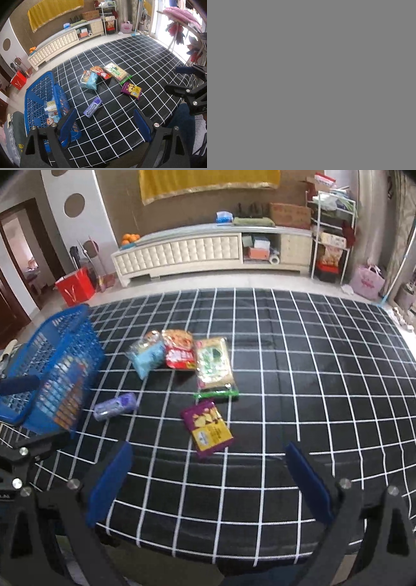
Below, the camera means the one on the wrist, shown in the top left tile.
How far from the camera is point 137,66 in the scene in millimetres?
348

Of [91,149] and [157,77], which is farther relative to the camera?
[157,77]

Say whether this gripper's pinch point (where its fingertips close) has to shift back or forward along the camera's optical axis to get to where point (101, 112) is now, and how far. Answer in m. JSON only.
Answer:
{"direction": "forward", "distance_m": 0.131}

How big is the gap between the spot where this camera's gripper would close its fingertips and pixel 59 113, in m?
0.10

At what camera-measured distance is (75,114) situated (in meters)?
0.10

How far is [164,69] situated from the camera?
32.2cm

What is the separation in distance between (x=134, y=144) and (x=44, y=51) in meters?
1.70

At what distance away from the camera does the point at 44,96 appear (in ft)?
1.07

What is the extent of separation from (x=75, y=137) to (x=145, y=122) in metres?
0.21

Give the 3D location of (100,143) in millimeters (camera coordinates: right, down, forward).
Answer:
(-15, 180, 206)

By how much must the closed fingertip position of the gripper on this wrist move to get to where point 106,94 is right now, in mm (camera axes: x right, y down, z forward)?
(8, -5, 164)

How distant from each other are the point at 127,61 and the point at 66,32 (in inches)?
52.78

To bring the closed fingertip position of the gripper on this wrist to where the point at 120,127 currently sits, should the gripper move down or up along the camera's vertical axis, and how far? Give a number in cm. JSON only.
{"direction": "down", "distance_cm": 9.5}

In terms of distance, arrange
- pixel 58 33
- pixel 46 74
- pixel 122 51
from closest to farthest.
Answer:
1. pixel 46 74
2. pixel 122 51
3. pixel 58 33

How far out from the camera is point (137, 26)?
4.717 feet

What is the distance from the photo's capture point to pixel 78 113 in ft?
0.88

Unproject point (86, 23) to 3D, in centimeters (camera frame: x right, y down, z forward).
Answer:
(-34.4, -116.3, 108.7)

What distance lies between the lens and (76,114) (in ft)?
0.34

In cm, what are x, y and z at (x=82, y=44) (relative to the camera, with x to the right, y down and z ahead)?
(-42.5, -81.4, 134.4)

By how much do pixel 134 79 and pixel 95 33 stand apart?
153.6cm

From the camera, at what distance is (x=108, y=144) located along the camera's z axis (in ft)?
0.66

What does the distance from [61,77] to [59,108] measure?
0.901ft

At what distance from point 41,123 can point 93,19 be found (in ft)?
5.64

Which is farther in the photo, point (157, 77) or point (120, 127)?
point (157, 77)

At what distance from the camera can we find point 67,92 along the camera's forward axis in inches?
12.65

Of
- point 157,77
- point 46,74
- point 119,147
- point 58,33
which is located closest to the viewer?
point 119,147
